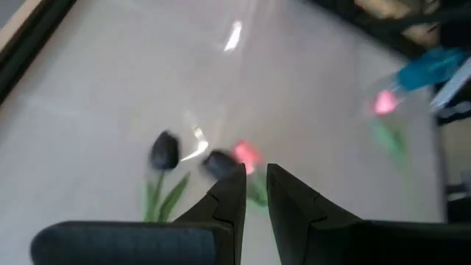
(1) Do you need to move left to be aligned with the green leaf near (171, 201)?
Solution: yes
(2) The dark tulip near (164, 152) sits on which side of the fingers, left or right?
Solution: My answer: left.
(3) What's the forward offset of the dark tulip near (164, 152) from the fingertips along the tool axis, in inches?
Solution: 6.1 in ahead.
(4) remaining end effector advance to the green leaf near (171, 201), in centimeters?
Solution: 14.8 cm in the pointing direction.
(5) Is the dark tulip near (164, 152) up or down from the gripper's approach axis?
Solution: You'd move down.
